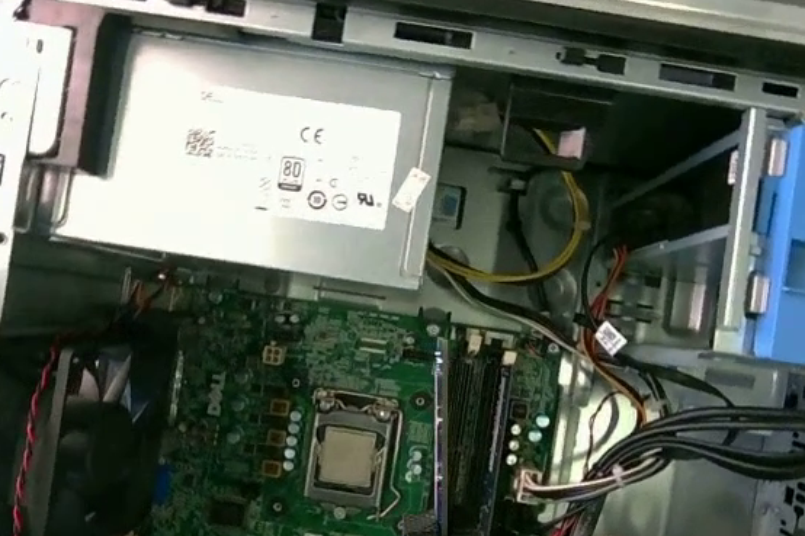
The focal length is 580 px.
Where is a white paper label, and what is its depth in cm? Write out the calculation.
Pixel: (298, 159)
Endpoints: (183, 141), (393, 172)
Span in pixels = √((393 − 183)² + (172 − 141)²) = 212 px
Physical span ≈ 7.6 cm
Depth = focal length × physical span ÷ span in pixels = 580 × 7.6 ÷ 212 = 20.8 cm
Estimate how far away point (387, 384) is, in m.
0.344
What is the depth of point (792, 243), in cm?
19.5
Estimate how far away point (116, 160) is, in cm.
20.4
